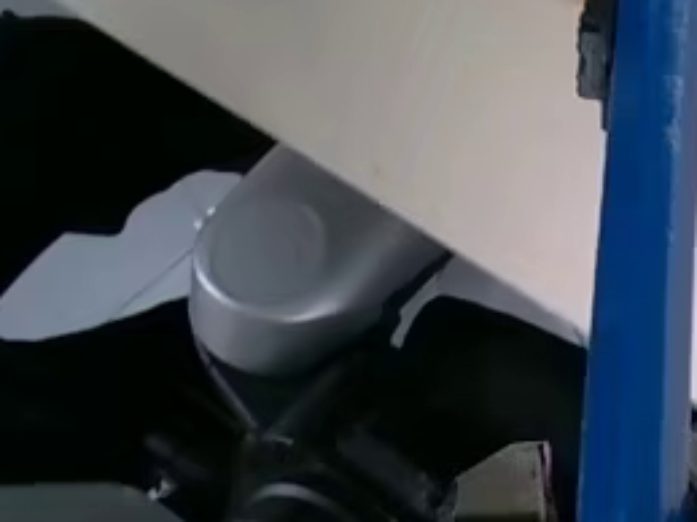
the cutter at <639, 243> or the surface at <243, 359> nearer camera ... The cutter at <639, 243>
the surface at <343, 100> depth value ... 28.6 centimetres
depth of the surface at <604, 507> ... 6.7 centimetres
